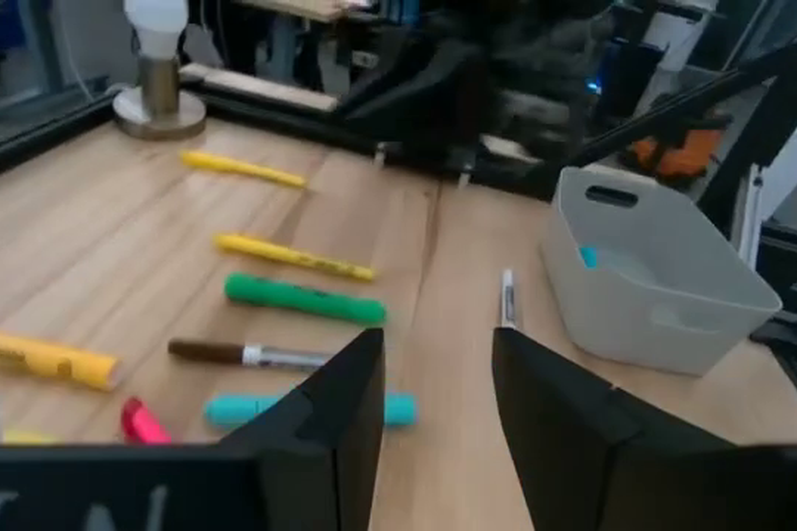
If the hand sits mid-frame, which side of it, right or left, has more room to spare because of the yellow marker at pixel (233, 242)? Right.
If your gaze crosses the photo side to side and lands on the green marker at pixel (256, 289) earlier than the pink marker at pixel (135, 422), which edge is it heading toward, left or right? Left.
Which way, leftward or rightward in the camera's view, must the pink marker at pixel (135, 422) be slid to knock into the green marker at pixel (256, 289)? Rightward.
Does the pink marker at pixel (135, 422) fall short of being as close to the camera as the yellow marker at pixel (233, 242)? No.
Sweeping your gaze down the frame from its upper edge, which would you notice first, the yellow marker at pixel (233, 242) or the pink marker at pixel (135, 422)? The yellow marker.
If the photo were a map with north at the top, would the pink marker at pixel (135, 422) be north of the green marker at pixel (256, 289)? No.
